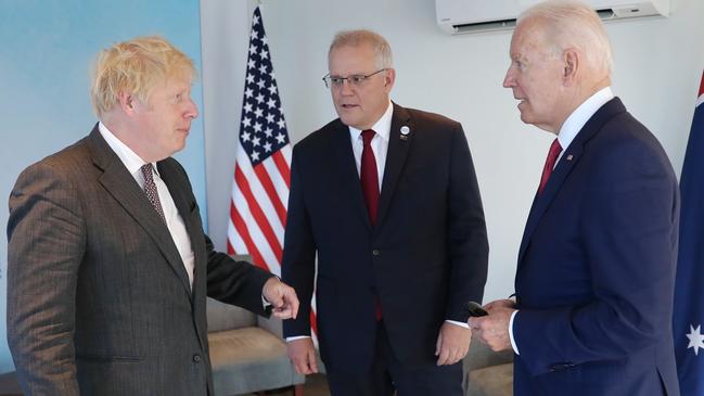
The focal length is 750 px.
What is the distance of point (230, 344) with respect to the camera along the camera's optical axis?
4.26m

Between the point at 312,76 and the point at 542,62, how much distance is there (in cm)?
328

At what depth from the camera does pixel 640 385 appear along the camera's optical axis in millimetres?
1643

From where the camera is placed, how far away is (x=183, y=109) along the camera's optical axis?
189 centimetres

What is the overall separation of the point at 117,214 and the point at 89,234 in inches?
3.4

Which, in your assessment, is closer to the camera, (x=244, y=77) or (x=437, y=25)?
(x=437, y=25)

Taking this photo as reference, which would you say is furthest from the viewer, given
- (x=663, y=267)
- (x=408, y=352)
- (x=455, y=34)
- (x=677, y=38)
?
(x=455, y=34)

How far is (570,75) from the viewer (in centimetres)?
170

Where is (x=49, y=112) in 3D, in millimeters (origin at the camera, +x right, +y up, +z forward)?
(-1739, 492, 4297)

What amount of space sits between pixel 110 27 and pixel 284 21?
113cm

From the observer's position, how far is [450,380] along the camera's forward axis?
8.07ft

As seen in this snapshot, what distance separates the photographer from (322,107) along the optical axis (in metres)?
4.90

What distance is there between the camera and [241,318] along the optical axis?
4684mm

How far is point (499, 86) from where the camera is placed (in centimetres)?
415

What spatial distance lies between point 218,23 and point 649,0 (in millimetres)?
2714

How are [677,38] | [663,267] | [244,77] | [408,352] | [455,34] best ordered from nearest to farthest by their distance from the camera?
1. [663,267]
2. [408,352]
3. [677,38]
4. [455,34]
5. [244,77]

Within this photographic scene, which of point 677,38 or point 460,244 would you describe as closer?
point 460,244

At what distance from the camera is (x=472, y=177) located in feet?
8.25

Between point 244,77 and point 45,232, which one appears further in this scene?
point 244,77

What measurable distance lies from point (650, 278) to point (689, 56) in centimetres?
235

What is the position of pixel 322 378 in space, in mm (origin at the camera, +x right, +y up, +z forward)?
(-193, -1188, 4934)

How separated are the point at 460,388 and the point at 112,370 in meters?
1.20

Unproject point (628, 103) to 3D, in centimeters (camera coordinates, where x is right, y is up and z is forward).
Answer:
(137, 47, 370)
